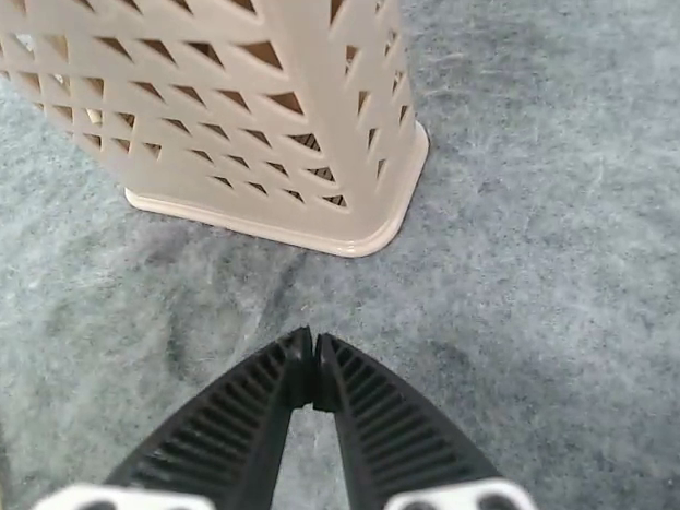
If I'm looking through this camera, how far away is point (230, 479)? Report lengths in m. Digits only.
0.082
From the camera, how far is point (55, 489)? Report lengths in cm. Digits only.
18.3
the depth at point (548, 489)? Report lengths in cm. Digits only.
14.5
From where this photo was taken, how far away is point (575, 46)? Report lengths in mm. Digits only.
220
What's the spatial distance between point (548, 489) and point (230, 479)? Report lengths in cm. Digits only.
10.6
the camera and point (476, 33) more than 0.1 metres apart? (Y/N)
Y
